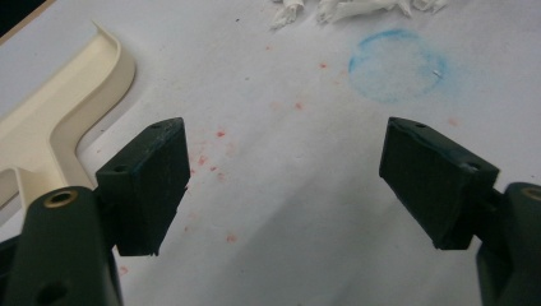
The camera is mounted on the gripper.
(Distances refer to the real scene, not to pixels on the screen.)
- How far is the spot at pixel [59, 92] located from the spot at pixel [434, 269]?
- 281 millimetres
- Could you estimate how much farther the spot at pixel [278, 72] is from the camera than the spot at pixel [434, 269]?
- 66 millimetres
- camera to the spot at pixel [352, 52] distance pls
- 153 millimetres
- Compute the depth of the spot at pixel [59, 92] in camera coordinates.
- 227 millimetres
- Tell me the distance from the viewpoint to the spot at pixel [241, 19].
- 199 millimetres
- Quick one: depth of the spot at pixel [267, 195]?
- 130 millimetres
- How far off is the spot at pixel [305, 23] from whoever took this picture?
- 176 millimetres
